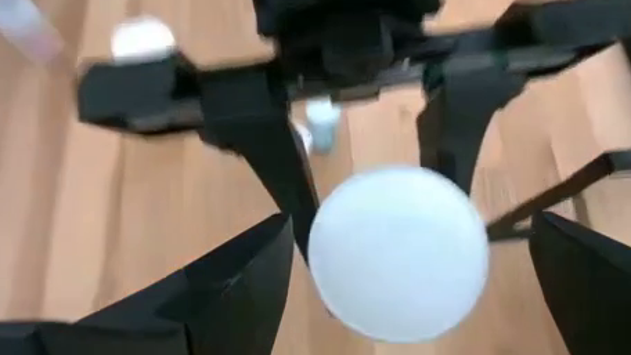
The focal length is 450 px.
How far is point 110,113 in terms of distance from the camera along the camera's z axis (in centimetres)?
14.3

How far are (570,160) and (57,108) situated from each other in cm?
45.3

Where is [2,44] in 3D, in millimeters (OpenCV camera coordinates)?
(-273, -117, 418)

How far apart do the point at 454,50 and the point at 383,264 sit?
0.082 meters

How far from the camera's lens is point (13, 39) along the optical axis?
0.382 metres

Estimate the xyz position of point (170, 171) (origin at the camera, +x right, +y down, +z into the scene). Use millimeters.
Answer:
(-116, -5, 382)

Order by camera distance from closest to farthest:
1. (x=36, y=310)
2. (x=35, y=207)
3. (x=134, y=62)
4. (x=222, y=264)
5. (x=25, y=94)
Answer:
1. (x=222, y=264)
2. (x=134, y=62)
3. (x=36, y=310)
4. (x=35, y=207)
5. (x=25, y=94)

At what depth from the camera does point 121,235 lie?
36.4 cm

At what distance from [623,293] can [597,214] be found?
0.595 ft

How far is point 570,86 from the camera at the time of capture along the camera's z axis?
0.415m

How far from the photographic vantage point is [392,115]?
40.1cm

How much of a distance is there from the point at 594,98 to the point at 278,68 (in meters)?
0.388

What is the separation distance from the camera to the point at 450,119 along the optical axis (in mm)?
148

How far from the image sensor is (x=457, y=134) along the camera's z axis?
151 mm

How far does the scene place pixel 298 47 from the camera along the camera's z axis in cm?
14.5

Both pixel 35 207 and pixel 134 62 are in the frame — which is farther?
pixel 35 207

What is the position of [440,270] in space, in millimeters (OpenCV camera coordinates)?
(34, 25, 118)

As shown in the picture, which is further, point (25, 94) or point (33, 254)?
point (25, 94)

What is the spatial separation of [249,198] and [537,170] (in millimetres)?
254

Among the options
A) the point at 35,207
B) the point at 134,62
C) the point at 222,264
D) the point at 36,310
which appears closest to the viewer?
the point at 222,264

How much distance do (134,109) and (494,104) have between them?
0.377 ft

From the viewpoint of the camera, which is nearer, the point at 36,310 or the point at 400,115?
the point at 36,310

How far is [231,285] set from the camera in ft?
0.240
